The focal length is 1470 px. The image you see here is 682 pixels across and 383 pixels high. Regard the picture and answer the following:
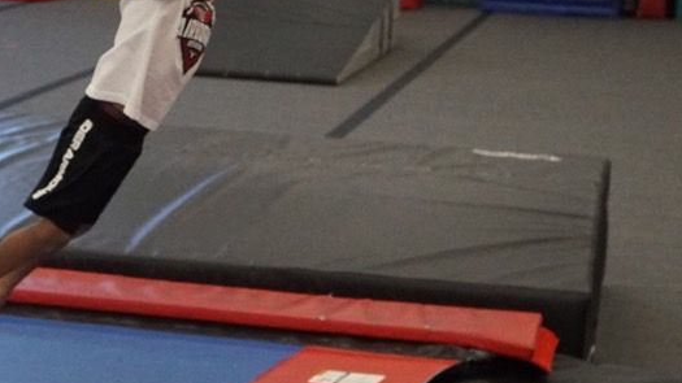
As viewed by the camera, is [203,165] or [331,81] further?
[331,81]

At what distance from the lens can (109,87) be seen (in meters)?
3.11

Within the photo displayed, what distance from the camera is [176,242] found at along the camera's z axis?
399 centimetres

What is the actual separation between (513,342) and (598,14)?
8947 millimetres

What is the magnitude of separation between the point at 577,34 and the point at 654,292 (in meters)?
6.45

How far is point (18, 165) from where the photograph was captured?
4745mm

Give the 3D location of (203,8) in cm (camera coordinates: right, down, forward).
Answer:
(-30, -39, 315)

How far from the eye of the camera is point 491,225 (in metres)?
4.19

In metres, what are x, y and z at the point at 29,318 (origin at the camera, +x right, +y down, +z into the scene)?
(-0.79, 0.32, 3.70)

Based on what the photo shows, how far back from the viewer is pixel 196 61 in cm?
327

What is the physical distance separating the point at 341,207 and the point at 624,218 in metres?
1.68

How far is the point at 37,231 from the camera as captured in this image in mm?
3172

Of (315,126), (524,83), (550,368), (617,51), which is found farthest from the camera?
(617,51)

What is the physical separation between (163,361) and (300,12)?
5912mm

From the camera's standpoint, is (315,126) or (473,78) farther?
(473,78)

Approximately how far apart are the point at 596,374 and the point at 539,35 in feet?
24.8

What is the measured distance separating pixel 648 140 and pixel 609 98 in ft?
3.73

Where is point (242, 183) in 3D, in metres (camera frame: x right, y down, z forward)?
(-0.31, -0.02, 4.56)

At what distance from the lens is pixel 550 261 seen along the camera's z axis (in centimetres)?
388

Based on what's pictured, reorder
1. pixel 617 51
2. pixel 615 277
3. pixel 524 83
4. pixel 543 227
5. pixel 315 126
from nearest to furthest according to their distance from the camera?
pixel 543 227 → pixel 615 277 → pixel 315 126 → pixel 524 83 → pixel 617 51

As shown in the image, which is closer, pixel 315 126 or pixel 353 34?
pixel 315 126

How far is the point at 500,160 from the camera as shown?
16.6 ft

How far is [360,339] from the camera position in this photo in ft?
11.8
